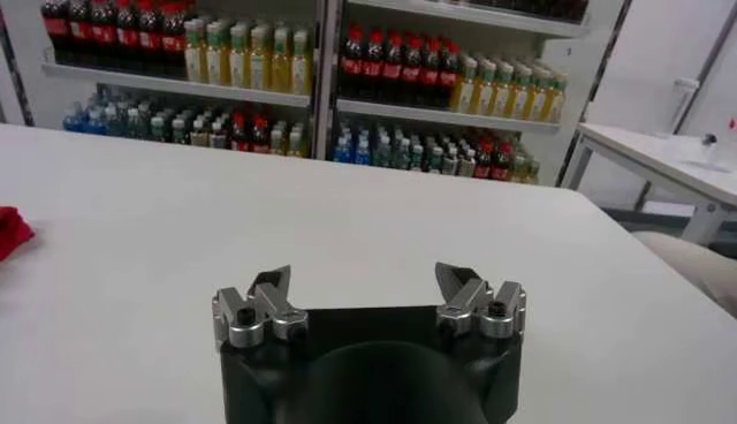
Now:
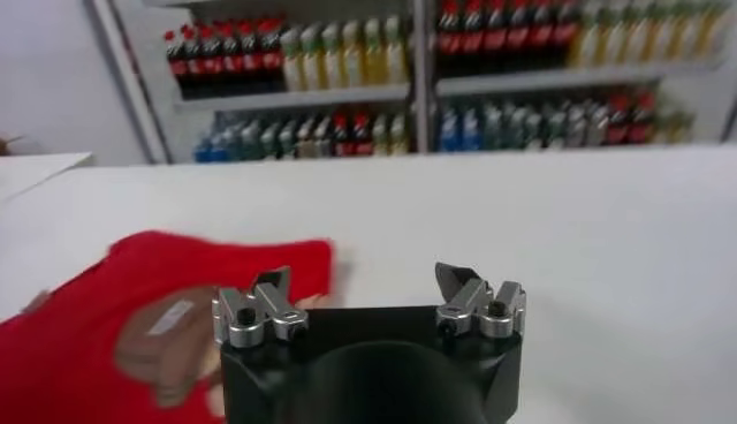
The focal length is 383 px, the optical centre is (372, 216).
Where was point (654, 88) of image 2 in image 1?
[512, 139]
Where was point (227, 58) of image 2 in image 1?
[120, 30]
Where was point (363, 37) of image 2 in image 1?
[271, 42]
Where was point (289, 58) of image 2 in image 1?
[192, 46]
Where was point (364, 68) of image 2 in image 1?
[269, 72]
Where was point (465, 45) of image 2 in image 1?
[366, 71]
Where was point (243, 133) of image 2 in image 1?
[130, 112]
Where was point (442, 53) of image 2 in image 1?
[345, 74]
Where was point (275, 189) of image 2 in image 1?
[151, 167]
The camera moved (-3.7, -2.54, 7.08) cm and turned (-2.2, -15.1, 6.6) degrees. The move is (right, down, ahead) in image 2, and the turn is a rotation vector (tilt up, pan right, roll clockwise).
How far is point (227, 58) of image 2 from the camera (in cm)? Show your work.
Same point in image 1: (120, 30)
Lens distortion: small
Without the rotation = (120, 30) rotated by (2.2, 15.1, -6.6) degrees = (225, 58)
Shift in x = 225 - 227 = -2 px, too small to triangulate
Depth by eye ≈ 134.2 cm
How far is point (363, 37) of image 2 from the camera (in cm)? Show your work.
Same point in image 1: (271, 42)
Lens distortion: small
Without the rotation = (271, 42) rotated by (2.2, 15.1, -6.6) degrees = (354, 38)
Shift in x = 354 - 363 = -9 px, too small to triangulate
Depth by eye ≈ 131.2 cm
